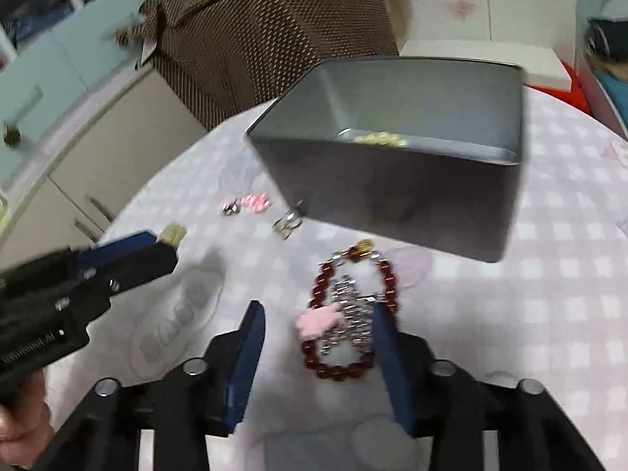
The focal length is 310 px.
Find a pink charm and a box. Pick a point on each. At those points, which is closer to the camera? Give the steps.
Pink charm: pixel (312, 323), depth ≈ 15.4 cm
Box: pixel (441, 187), depth ≈ 12.1 cm
Compare the depths: 12.1 < 15.4
Closer: box
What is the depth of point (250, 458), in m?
0.12
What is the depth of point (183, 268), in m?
0.22
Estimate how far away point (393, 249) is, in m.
0.17
